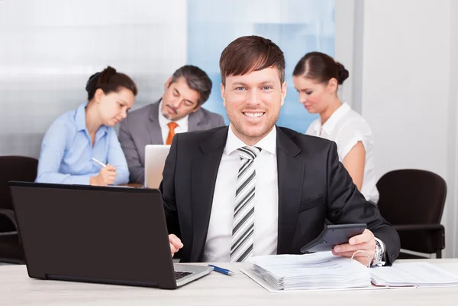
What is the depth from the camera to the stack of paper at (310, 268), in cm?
319.6
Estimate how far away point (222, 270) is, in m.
3.436
